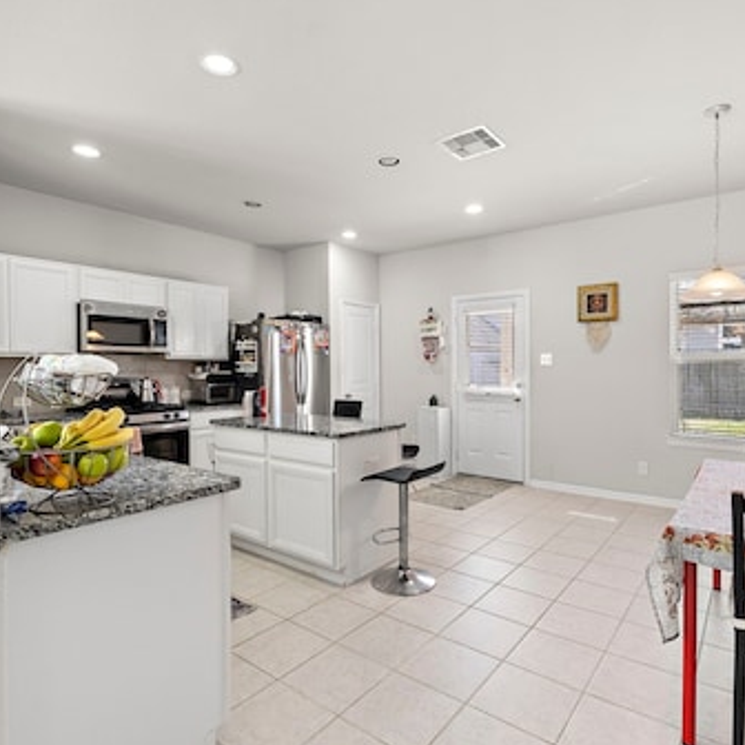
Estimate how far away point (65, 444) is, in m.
1.42
